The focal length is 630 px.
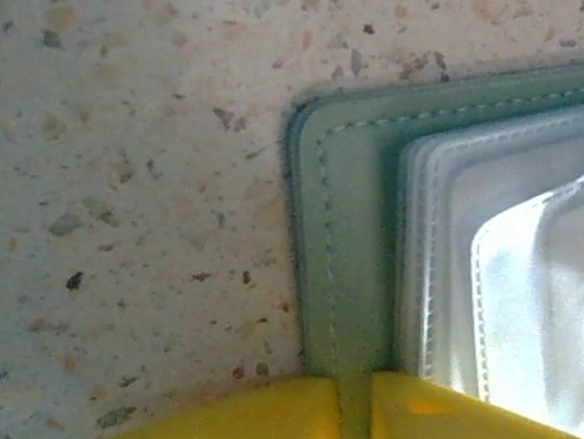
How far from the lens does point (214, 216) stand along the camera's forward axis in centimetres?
7.8

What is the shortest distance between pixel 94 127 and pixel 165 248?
0.67 inches

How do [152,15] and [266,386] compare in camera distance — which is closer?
[152,15]

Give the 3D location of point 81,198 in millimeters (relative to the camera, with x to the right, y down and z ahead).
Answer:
(-23, -2, 72)

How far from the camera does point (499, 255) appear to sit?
85 mm

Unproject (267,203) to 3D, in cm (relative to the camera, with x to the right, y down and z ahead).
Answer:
(-0.3, -0.2, 8.0)

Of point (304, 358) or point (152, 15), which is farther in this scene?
point (304, 358)

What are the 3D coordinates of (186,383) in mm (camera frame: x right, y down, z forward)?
(-14, 21, 86)

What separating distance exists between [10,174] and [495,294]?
0.207 feet

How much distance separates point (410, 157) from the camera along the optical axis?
7.9cm

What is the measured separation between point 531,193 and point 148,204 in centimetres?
5.1

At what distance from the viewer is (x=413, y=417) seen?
75 mm

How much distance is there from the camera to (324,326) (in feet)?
0.286

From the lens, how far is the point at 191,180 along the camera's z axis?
0.076 m

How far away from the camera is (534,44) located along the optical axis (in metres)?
0.085

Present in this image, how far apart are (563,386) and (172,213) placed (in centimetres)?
6.5

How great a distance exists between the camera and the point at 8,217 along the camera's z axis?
0.070 meters

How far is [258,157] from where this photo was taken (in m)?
0.077
